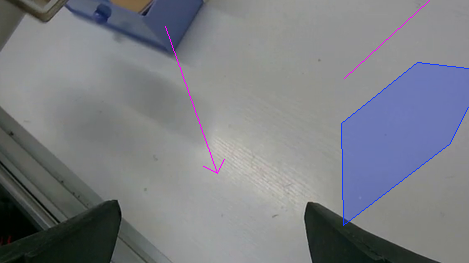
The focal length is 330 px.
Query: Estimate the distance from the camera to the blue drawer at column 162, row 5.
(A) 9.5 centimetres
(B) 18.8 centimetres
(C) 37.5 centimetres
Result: C
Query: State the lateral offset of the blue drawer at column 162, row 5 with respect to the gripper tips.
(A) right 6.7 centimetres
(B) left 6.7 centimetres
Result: B
